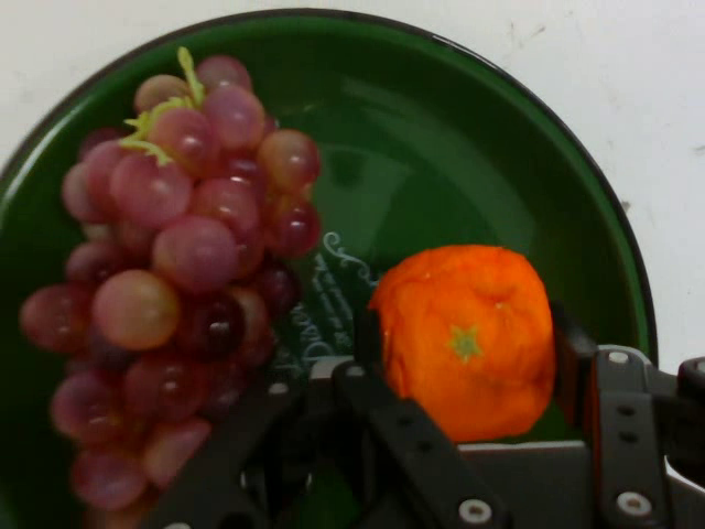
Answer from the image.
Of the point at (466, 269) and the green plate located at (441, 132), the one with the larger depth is the green plate located at (441, 132).
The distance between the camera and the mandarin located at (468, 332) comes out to 7 inches.
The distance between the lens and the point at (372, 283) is 10 inches.
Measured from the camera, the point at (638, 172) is 10 inches away.
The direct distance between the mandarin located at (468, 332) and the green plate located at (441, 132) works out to 4 inches.
